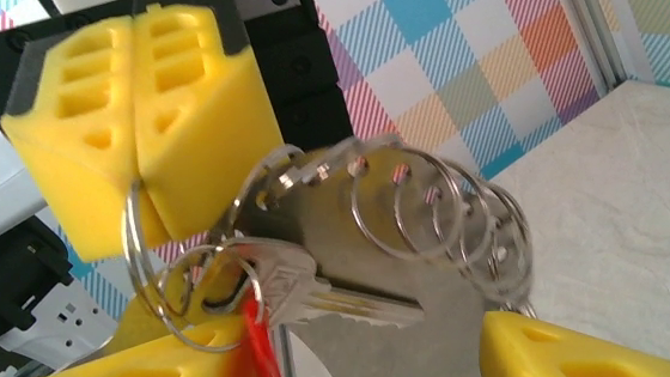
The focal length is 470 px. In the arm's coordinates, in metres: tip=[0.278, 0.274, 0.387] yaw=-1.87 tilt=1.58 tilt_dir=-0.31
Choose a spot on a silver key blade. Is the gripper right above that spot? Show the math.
Silver key blade: pixel (342, 299)
Spot straight below the gripper: (367, 337)
Offset right in the image: about -0.001 m
Offset up in the image: about 0.004 m
Image right, in the arm's axes = (cos(yaw), sin(yaw)) = (cos(-1.87), sin(-1.87)) = (-0.295, -0.956)
Image up, in the arm's axes = (-sin(yaw), cos(yaw)) = (0.956, -0.295)
Move = offset right * image right + offset up * image up = -0.001 * (-0.295, -0.956) + 0.004 * (0.956, -0.295) = (0.004, 0.000) m
Goal = tip + move = (0.278, 0.274) + (0.004, 0.000) = (0.282, 0.274) m
Distance to move = sqrt(0.004^2 + 0.000^2) = 0.004 m
Lined up (within 0.02 m)? 0.004 < 0.02, so yes
